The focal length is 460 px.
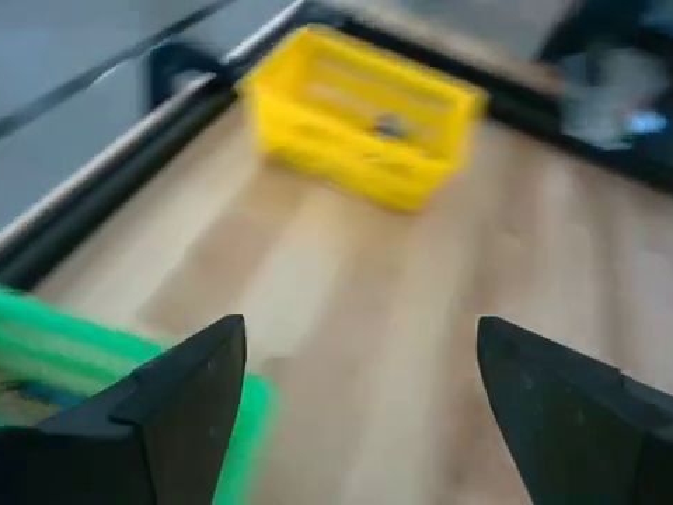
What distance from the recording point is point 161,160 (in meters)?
0.299

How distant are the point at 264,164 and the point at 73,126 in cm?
146.8

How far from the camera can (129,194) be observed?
27.7cm

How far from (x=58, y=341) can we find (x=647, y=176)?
0.478 m

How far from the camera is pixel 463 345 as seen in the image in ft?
0.876

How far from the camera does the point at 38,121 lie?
1463 millimetres

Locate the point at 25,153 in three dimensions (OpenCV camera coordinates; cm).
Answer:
(-96.3, -30.6, 136.7)

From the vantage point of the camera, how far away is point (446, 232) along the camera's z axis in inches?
12.78

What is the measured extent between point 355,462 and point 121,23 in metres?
2.238

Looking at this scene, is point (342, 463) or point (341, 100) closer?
point (342, 463)

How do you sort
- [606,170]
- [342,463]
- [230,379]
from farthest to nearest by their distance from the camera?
[606,170]
[342,463]
[230,379]

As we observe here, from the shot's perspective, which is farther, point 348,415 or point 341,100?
point 341,100

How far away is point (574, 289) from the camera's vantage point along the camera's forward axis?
31.7cm

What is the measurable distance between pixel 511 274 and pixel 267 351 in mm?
177

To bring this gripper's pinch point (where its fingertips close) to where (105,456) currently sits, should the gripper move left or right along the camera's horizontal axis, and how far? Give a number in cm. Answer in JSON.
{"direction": "left", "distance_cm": 3.2}

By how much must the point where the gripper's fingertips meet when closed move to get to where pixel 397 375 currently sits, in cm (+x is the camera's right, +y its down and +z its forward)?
(2.6, 4.6, 13.5)

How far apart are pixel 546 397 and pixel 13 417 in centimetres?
20.3

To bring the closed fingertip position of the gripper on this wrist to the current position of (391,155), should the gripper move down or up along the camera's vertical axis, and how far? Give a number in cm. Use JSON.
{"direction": "up", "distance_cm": 8.3}

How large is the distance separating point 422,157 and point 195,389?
0.245 m

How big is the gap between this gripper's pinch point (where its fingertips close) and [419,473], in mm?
139

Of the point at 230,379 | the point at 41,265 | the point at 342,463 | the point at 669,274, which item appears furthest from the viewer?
the point at 669,274

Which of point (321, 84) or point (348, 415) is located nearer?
point (348, 415)

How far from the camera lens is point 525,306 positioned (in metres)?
0.297

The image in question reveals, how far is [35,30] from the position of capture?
5.789 feet

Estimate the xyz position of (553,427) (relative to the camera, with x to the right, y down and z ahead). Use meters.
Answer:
(0.037, 0.030, 0.078)

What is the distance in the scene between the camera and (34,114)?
58.36 inches

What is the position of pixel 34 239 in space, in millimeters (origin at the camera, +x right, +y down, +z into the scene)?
(-160, -7, 233)
